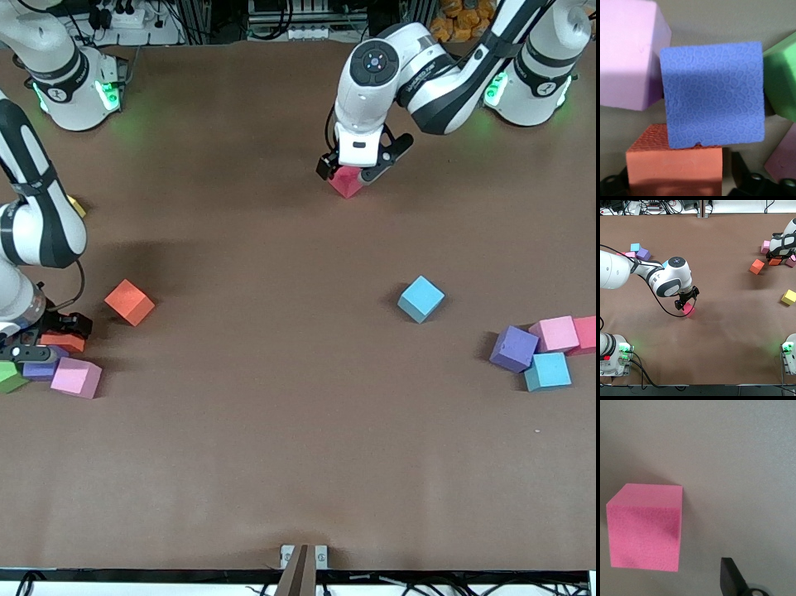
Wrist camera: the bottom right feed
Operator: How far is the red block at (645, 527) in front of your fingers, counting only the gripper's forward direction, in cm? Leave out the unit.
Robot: 0.7
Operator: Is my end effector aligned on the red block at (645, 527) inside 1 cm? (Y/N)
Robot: N
